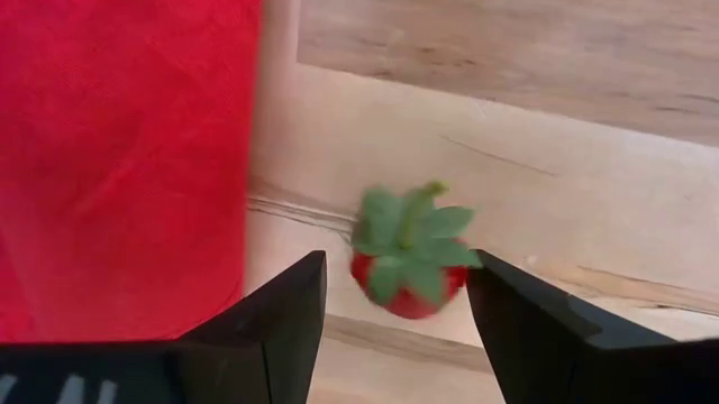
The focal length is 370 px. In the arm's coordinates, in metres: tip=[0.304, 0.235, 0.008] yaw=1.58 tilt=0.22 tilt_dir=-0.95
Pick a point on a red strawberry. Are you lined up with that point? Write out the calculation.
Red strawberry: pixel (409, 271)
Going straight down, the gripper lands at: (402, 264)
Offset right in the picture ~ 0.002 m
Offset up in the picture ~ 0.002 m
Picture right, in the arm's axes = (cos(yaw), sin(yaw)) = (cos(1.58), sin(1.58)) = (-0.009, 1.000)
Picture up, in the arm's axes = (-sin(yaw), cos(yaw)) = (-1.000, -0.009)
Move = offset right * picture right + offset up * picture up = 0.002 * (-0.009, 1.000) + 0.002 * (-1.000, -0.009) = (-0.002, 0.002) m
Target = tip + move = (0.304, 0.235) + (-0.002, 0.002) = (0.302, 0.237) m
Length of the move = sqrt((-0.002)**2 + 0.002**2) = 0.003 m
Lined up (within 0.02 m)? 0.003 < 0.02, so yes
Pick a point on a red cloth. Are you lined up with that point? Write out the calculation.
Red cloth: pixel (124, 157)
Going straight down, the gripper lands at: (402, 264)
Offset right in the picture ~ -0.066 m
Offset up in the picture ~ 0.038 m
Picture right, in the arm's axes = (cos(yaw), sin(yaw)) = (cos(1.58), sin(1.58)) = (-0.009, 1.000)
Picture up, in the arm's axes = (-sin(yaw), cos(yaw)) = (-1.000, -0.009)
Move = offset right * picture right + offset up * picture up = -0.066 * (-0.009, 1.000) + 0.038 * (-1.000, -0.009) = (-0.037, -0.066) m
Target = tip + move = (0.304, 0.235) + (-0.037, -0.066) = (0.267, 0.169) m
Length of the move = sqrt((-0.037)**2 + (-0.066)**2) = 0.076 m
Lined up (within 0.02 m)? 0.076 >= 0.02, so no
